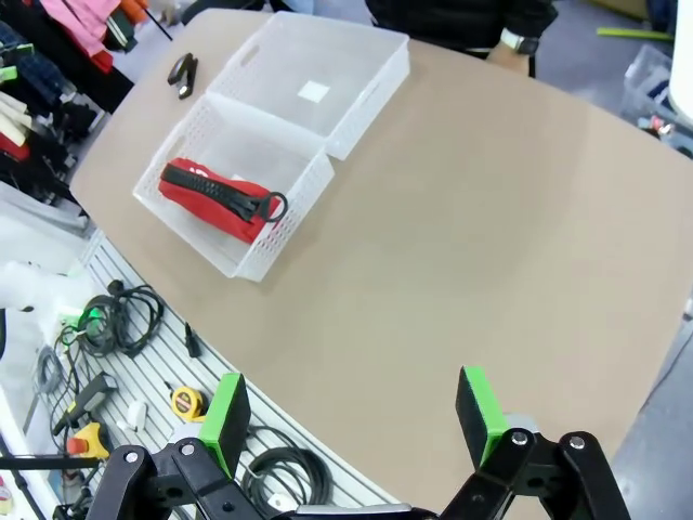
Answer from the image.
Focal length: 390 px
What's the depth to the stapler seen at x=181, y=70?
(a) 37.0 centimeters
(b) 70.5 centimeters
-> (b)
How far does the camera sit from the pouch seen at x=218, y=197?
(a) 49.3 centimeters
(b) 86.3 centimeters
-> (a)
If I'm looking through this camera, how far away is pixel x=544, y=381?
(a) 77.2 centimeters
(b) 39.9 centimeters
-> (b)
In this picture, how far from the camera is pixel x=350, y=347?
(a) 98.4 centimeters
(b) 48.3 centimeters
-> (b)
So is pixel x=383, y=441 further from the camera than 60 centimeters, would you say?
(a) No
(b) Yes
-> (a)
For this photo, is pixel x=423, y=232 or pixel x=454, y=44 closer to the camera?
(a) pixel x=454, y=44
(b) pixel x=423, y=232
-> (b)
